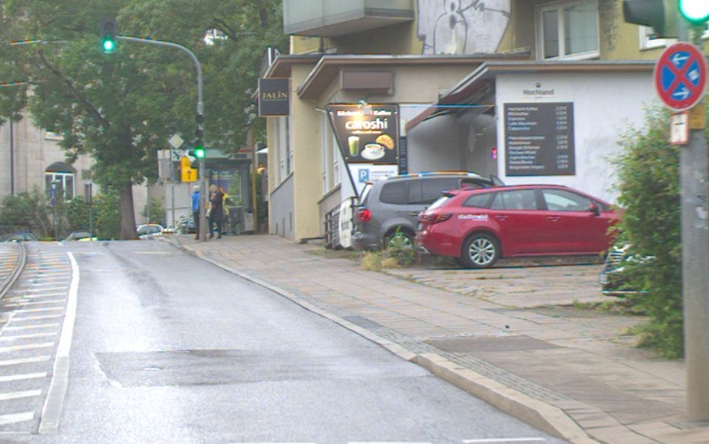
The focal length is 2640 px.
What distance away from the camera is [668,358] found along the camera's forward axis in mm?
21311

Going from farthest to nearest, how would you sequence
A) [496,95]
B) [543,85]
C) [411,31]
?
[411,31] → [496,95] → [543,85]

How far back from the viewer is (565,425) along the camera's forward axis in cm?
1638

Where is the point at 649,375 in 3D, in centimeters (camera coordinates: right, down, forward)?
(221, 114, 1973)

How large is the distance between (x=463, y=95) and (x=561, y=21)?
6.34 metres

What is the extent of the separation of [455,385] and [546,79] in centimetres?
3594

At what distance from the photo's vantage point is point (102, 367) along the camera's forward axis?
880 inches

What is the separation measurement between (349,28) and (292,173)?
1078 centimetres

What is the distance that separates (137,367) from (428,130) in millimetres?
40306

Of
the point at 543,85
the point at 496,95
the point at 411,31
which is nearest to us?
the point at 543,85

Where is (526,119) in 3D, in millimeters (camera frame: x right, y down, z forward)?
(3612, -2149, 55619)

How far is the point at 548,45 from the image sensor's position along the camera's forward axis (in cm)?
6261

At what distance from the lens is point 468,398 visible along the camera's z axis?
18.8 meters

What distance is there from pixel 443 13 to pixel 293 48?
7533 mm

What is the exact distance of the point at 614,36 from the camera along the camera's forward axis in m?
61.2

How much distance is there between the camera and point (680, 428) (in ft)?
51.5

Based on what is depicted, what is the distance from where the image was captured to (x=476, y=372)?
20721mm

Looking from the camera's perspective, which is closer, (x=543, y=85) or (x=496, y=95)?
(x=543, y=85)

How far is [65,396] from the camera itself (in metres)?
19.3

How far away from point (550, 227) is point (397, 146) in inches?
372

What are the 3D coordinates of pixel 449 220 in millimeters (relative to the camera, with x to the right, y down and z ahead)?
(1669, -30, 46177)
